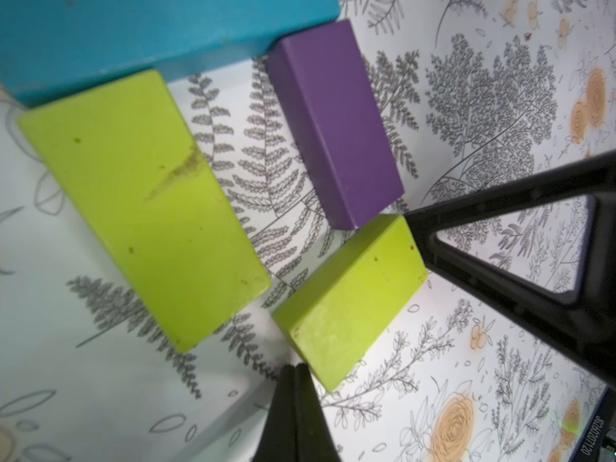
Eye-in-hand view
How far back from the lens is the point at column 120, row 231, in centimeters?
5.6cm
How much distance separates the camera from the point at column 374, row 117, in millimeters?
92mm
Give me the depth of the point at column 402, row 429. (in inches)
5.2in
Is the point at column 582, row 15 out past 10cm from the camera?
Yes
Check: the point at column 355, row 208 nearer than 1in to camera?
No
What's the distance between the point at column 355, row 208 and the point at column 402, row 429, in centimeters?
11.2cm
